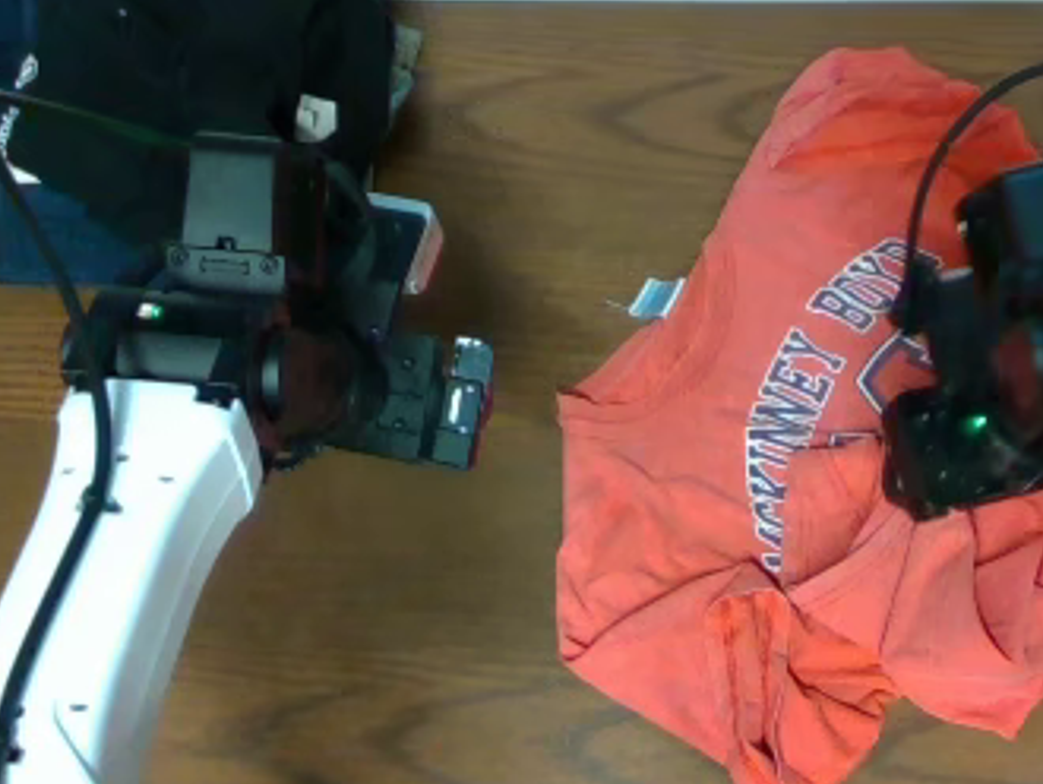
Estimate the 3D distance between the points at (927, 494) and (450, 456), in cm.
24.6
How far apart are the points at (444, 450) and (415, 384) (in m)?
0.039
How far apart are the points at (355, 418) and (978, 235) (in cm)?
31.4
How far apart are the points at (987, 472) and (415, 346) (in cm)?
29.9
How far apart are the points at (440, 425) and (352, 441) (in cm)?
4.5
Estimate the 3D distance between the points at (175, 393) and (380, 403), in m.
0.198
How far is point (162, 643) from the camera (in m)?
0.495
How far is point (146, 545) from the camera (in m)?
0.485
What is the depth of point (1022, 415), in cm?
68.9
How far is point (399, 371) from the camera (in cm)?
71.6
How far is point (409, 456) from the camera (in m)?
0.717
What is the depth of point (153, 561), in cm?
48.5
